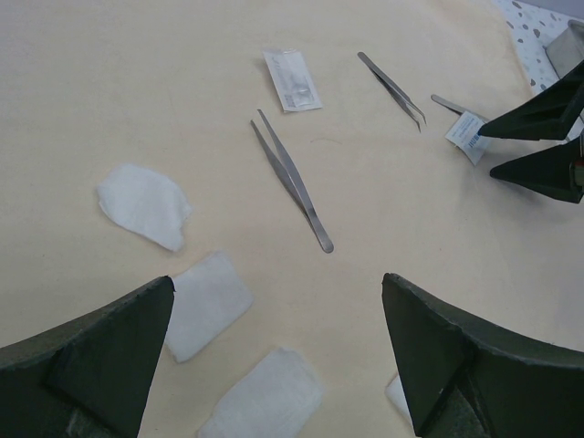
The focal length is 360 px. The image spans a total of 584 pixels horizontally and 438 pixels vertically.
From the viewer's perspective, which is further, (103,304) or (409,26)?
(409,26)

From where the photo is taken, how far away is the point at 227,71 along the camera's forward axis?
329 mm

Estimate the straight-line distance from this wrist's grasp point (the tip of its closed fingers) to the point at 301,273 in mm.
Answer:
124

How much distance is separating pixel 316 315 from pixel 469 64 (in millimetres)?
419

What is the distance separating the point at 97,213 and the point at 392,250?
0.231 m

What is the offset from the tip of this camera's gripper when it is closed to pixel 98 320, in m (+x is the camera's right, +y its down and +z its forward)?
(-0.046, 0.002, -0.053)

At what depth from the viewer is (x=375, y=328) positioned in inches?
10.76

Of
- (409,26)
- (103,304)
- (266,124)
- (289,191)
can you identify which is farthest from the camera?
(409,26)

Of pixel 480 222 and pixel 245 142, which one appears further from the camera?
pixel 480 222

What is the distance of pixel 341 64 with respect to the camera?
1.277 ft

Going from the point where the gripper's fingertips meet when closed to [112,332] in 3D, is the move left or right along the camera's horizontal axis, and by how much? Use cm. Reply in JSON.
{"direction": "left", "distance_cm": 4.3}

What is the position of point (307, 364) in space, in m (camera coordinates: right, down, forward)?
(0.006, 0.098, 0.244)

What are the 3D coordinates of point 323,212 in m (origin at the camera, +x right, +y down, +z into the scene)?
(0.021, -0.008, 0.301)

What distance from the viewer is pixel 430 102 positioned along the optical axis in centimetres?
41.5

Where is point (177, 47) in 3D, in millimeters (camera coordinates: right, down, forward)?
(-109, -158, 320)

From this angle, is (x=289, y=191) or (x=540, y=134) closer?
(x=289, y=191)

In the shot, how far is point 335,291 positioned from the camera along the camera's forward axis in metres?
0.274

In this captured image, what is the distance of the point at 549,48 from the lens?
0.579 meters

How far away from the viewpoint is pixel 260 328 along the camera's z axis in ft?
0.801

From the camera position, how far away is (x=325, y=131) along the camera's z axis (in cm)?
34.0

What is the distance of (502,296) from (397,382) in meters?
0.145

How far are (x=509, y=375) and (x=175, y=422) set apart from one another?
20.1 centimetres

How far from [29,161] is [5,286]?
86mm

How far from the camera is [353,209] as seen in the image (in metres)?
0.313

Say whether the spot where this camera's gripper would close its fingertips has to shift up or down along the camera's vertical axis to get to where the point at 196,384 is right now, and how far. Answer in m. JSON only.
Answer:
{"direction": "down", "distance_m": 0.075}

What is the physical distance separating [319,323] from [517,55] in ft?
1.657

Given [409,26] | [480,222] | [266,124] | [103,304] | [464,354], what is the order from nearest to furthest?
[464,354]
[103,304]
[266,124]
[480,222]
[409,26]
